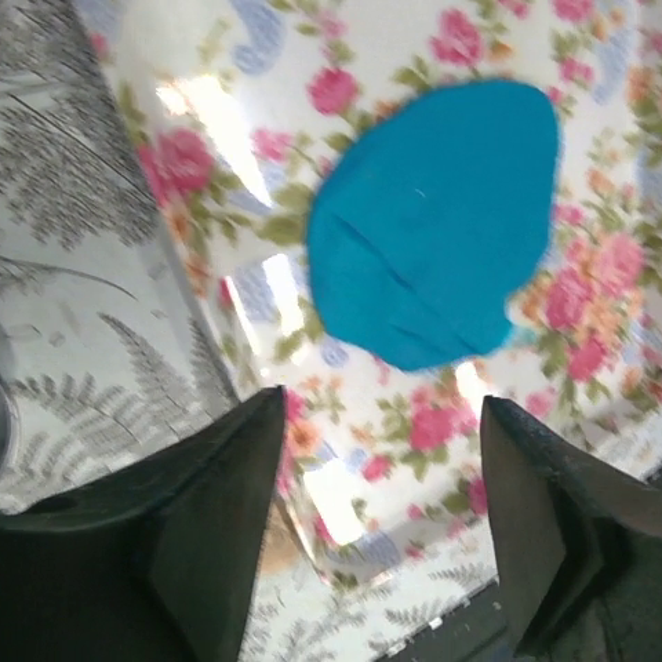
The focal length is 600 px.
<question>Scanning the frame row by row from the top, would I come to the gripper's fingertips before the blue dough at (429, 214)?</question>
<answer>no</answer>
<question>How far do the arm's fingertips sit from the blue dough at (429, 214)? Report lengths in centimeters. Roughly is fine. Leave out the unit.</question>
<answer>10</answer>
